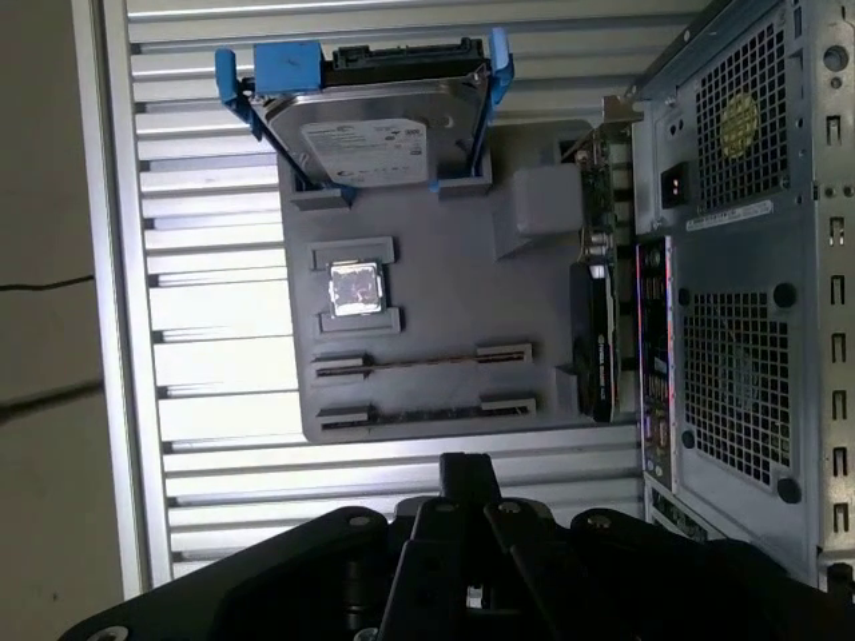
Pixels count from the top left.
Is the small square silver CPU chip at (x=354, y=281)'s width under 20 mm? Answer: no
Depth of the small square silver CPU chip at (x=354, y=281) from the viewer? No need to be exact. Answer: around 346 mm
